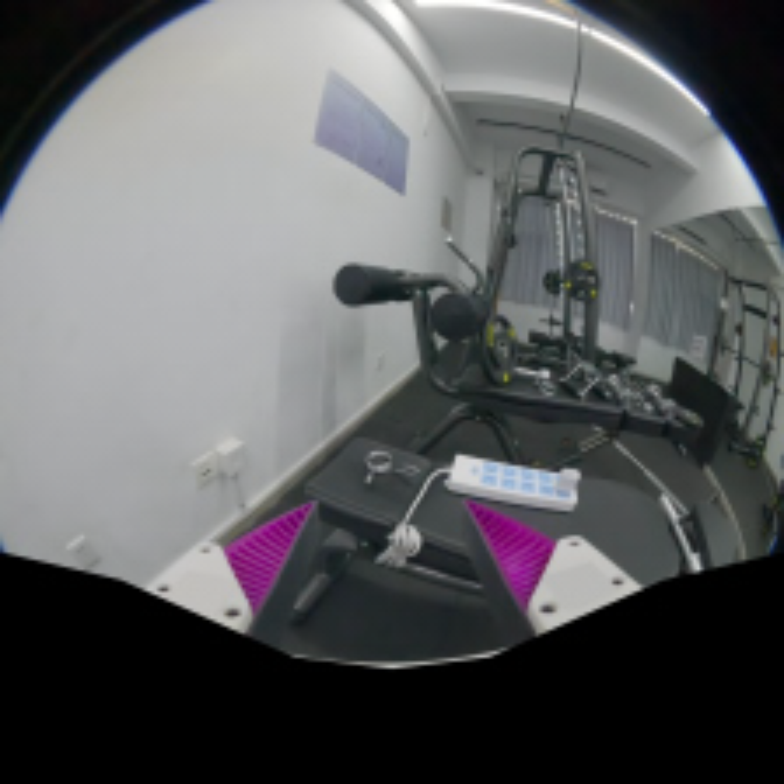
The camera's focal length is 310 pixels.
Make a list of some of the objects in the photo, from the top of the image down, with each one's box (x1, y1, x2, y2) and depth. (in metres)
1. black weight machine: [332, 147, 700, 466]; 0.910 m
2. gray curtain: [500, 200, 634, 329]; 3.832 m
3. dumbbell: [598, 374, 630, 406]; 1.044 m
4. white plug adapter: [214, 438, 245, 476]; 0.858 m
5. white wall socket: [192, 452, 217, 486]; 0.799 m
6. white power strip: [444, 455, 581, 511]; 0.627 m

